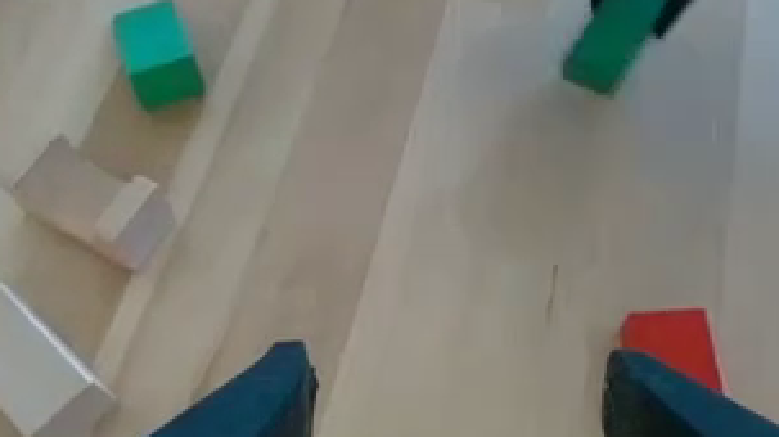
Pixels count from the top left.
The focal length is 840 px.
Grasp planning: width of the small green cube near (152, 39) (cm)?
3.1

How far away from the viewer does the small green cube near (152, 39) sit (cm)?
38.2

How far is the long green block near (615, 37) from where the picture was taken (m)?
0.352

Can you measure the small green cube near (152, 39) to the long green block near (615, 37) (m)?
0.206

